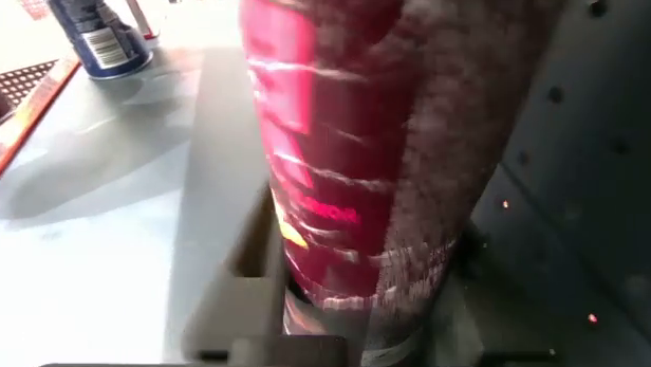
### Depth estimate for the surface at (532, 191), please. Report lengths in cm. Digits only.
11.9

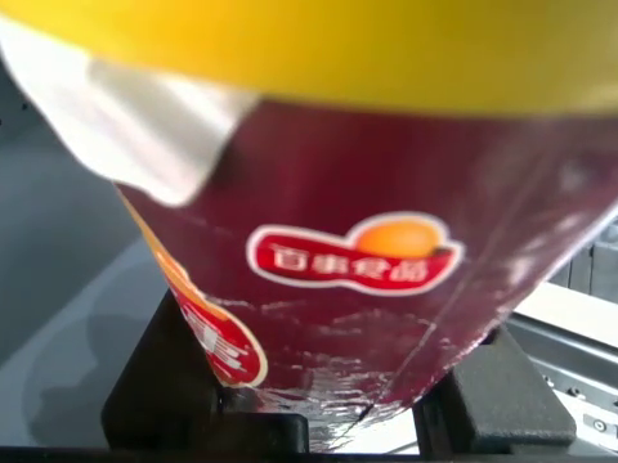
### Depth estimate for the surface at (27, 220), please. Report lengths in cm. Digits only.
26.3

